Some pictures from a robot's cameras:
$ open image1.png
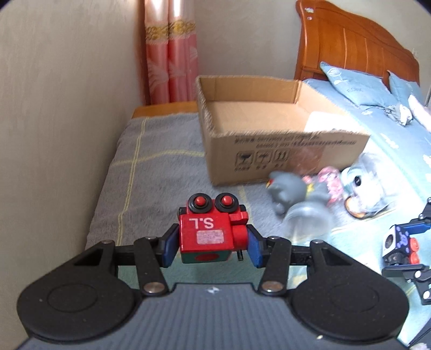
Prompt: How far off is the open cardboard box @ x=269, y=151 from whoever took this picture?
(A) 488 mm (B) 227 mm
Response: (B)

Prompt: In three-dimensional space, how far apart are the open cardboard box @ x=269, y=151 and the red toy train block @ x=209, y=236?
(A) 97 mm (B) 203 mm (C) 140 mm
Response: (C)

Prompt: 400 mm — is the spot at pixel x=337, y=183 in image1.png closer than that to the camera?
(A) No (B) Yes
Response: (B)

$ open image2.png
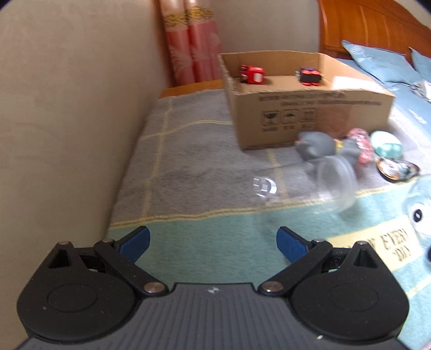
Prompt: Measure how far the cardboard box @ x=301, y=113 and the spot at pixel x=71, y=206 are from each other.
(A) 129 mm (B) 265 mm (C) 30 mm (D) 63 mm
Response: (B)

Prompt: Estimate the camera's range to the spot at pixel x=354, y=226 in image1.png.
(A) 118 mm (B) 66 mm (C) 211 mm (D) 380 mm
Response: (C)

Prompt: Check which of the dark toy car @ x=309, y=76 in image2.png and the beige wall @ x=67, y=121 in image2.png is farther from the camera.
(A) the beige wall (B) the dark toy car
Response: (B)

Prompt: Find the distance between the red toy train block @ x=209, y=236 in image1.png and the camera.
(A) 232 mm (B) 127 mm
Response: (B)

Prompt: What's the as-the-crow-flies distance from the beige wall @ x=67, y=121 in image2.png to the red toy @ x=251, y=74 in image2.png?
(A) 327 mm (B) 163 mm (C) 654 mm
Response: (A)

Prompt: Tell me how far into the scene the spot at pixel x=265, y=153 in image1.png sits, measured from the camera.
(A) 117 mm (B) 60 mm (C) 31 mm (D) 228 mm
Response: (D)

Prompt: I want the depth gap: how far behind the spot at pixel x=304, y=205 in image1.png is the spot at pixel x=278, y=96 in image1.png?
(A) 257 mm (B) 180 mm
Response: (A)

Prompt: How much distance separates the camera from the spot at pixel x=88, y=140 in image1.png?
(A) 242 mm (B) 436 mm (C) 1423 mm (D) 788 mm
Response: (A)

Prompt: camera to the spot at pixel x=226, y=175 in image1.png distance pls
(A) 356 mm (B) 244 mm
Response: (B)

